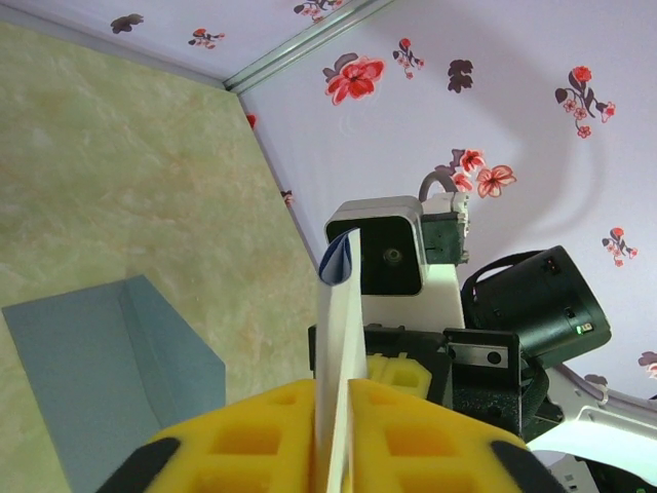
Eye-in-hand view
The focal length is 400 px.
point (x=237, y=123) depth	74.5 centimetres
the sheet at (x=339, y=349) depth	7.5 centimetres
